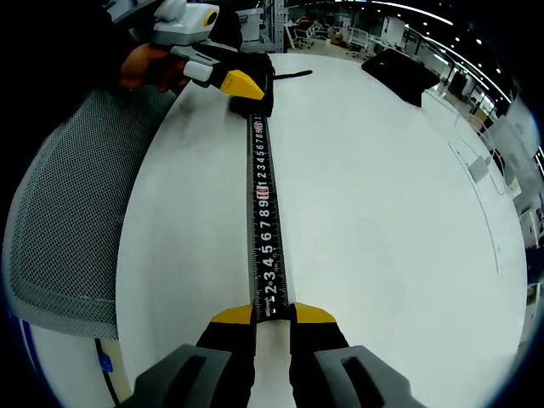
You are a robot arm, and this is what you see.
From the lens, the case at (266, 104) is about 20 centimetres away.
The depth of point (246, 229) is 15 centimetres.
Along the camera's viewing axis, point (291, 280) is 13 centimetres out.
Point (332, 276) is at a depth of 14 centimetres.
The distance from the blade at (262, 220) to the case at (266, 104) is 16 centimetres.
